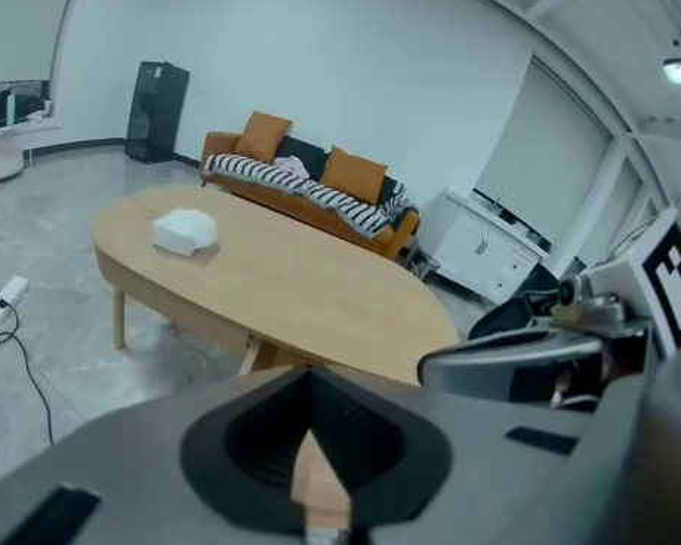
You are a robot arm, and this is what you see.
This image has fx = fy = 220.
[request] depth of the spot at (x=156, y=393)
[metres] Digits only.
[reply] 0.489
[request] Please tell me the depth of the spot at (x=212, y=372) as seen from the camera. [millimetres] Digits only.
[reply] 634
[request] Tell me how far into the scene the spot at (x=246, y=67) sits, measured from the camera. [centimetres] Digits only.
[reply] 151.3
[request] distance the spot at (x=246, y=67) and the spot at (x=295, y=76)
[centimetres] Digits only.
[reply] 51.7
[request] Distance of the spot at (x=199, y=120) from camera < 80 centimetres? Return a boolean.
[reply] false
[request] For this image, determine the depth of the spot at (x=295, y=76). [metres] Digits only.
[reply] 1.567
